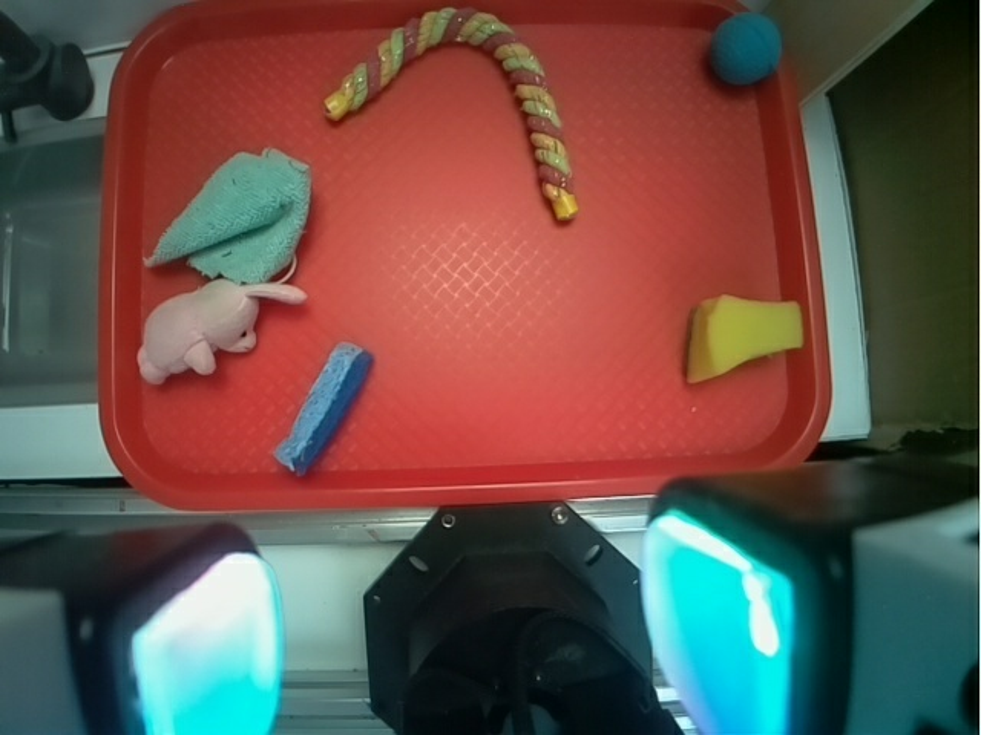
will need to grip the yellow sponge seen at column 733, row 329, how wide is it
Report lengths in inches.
approx. 1.5 inches
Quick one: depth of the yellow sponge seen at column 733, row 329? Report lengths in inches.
approx. 11.1 inches
